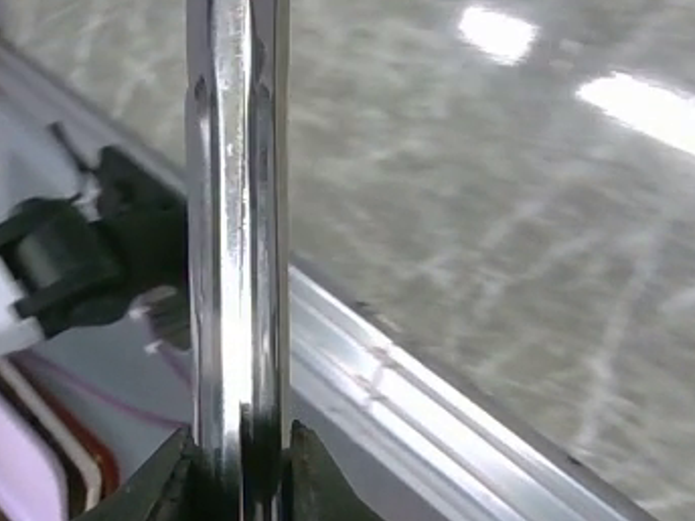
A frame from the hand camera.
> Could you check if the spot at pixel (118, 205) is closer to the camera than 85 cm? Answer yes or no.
yes
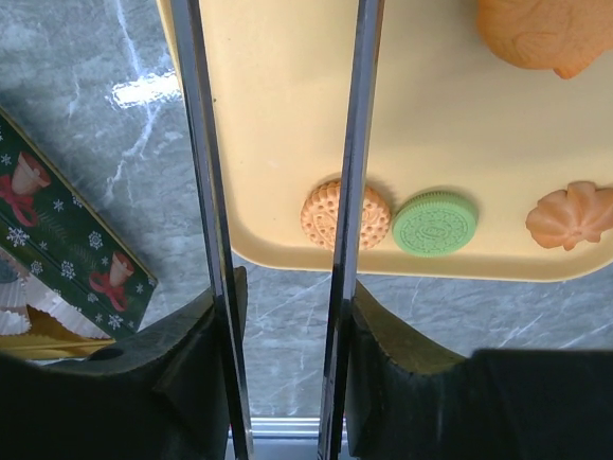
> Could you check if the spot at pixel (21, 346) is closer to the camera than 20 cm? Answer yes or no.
no
